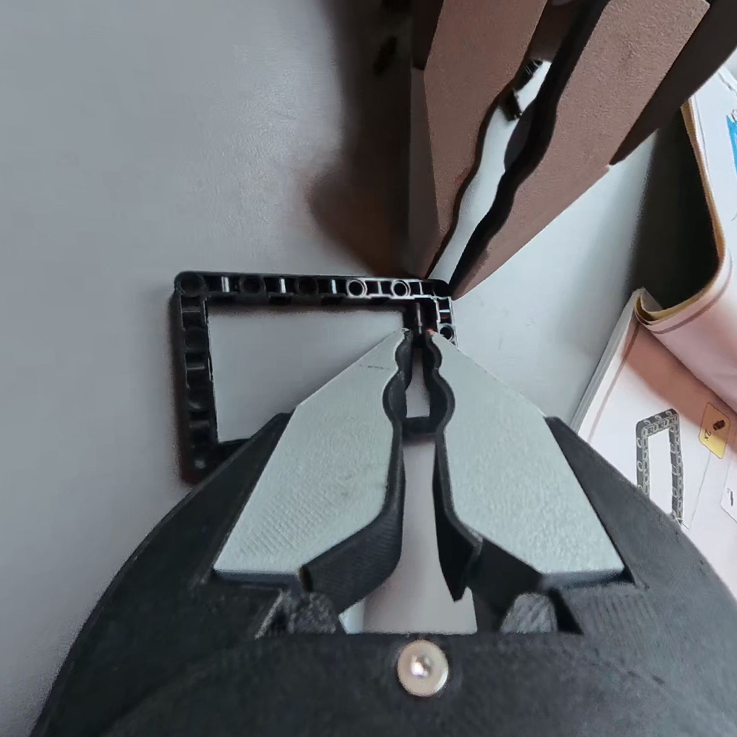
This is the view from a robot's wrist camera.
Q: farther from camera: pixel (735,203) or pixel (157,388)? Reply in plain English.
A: As for pixel (735,203) and pixel (157,388), the farther away is pixel (735,203).
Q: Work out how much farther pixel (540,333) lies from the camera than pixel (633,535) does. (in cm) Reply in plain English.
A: Relative to pixel (633,535), pixel (540,333) is further back by 11.0 cm.
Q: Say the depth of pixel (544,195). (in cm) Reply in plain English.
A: Relative to the camera, pixel (544,195) sits at a depth of 12.7 cm.
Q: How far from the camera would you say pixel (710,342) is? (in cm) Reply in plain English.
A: The estimated depth of pixel (710,342) from the camera is 16.2 cm.
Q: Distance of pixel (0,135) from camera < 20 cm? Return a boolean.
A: true
